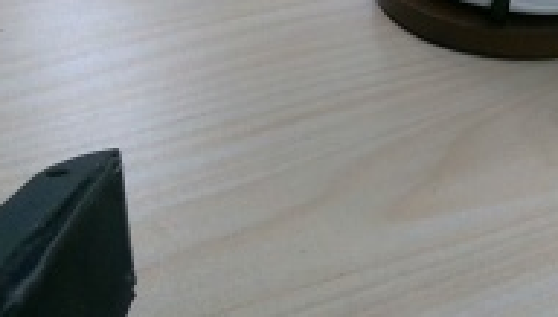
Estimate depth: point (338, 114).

20.5 cm

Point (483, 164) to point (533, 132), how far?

2.6 cm

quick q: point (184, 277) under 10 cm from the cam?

No

